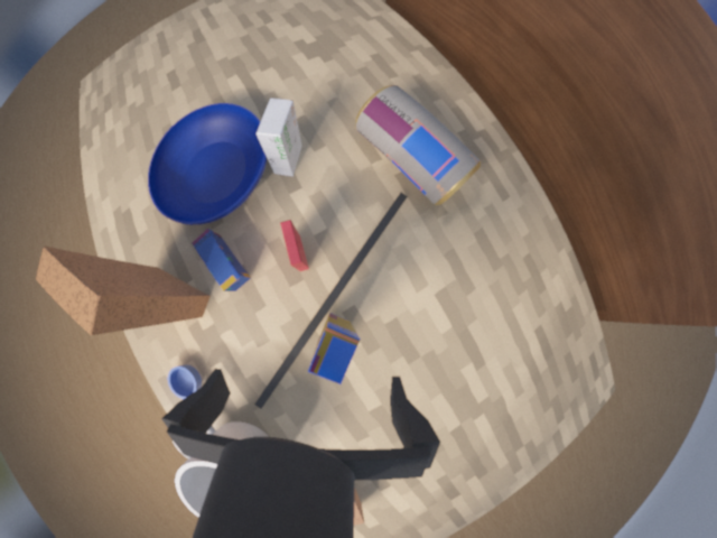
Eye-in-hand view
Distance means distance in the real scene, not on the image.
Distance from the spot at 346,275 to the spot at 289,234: 8cm
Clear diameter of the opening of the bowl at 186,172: 13cm
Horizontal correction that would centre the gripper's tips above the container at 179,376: 15cm
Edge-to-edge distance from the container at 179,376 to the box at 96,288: 6cm
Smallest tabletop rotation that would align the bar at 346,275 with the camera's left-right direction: 56°
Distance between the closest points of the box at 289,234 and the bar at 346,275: 3cm
